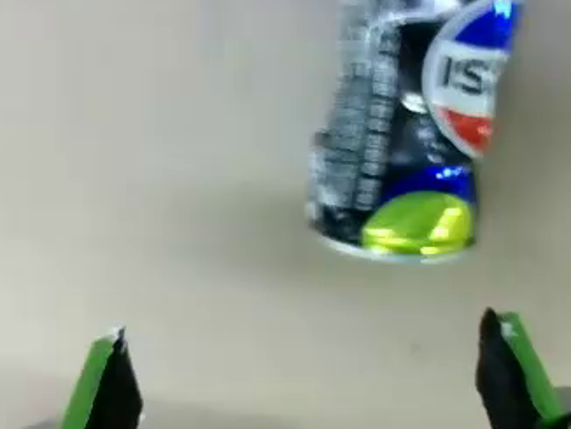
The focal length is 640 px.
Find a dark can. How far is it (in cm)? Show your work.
Pixel: (421, 137)
Endpoints: (339, 39), (507, 64)
Apparent size = √((507 - 339)² + (64 - 39)²) = 170 px
True size ≈ 4.6 cm
Depth = focal length × true size / apparent size = 640 × 4.6 / 170 = 17.3 cm
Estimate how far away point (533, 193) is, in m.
0.204
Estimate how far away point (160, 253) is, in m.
0.246
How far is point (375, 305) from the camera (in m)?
0.229
